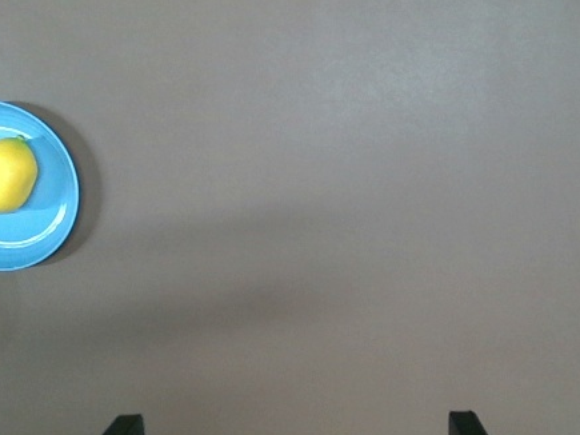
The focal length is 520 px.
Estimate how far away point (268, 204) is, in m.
0.62
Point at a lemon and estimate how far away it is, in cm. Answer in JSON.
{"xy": [4, 170], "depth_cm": 55.2}
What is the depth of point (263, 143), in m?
0.61
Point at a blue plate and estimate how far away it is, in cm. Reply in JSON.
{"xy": [16, 239], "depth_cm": 61.7}
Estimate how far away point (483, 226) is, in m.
0.63
